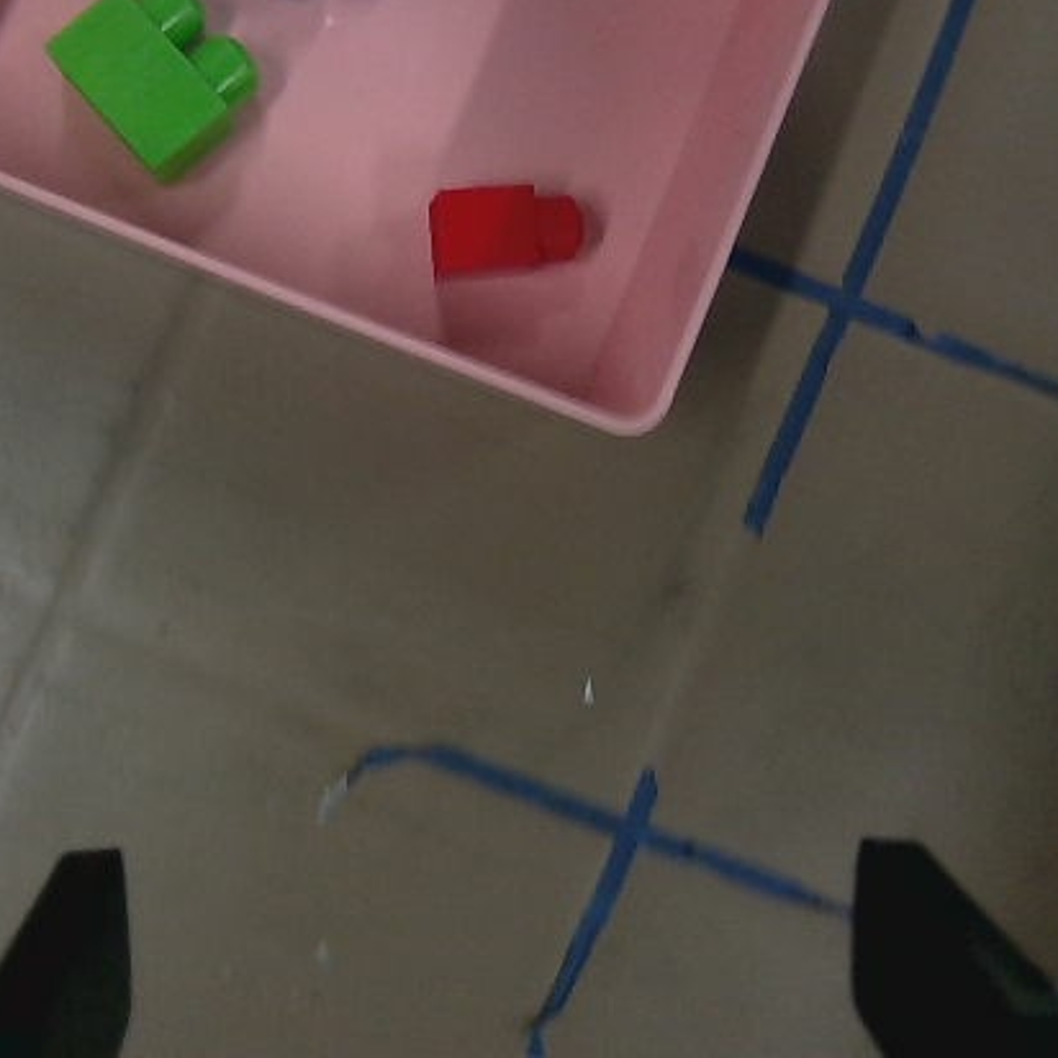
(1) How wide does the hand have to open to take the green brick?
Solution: 6.7cm
